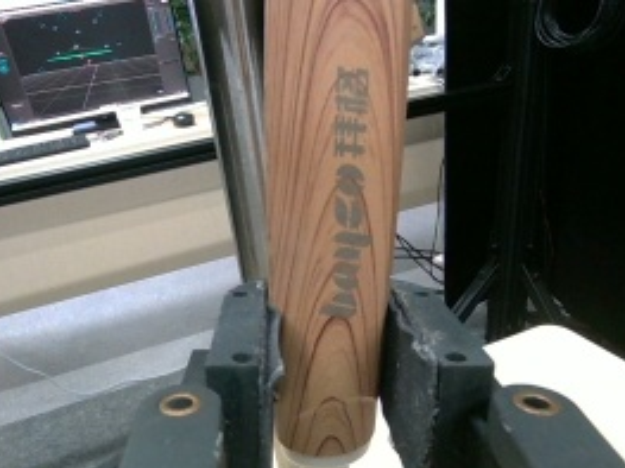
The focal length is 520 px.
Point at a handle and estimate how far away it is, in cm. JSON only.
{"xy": [333, 179], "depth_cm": 8.8}
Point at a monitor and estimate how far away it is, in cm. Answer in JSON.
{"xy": [77, 58], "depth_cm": 152.6}
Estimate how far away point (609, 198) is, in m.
1.17
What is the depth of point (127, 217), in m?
1.44
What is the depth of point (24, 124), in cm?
154.9
